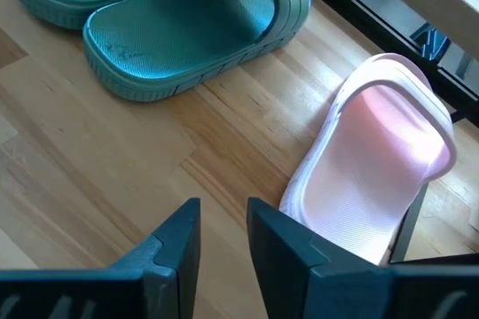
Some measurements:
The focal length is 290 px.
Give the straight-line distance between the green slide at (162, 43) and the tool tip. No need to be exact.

roughly 6 inches

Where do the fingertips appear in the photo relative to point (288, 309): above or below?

In the photo, the fingertips are above point (288, 309).

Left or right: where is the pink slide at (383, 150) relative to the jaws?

Confirmed: right.

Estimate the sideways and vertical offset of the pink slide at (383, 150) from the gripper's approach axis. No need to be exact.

Go 6 inches to the right and 1 inch down.

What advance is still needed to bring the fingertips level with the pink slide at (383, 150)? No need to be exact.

6 inches or so.

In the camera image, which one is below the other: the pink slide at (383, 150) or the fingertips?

The fingertips appear below the pink slide at (383, 150) in the camera image.

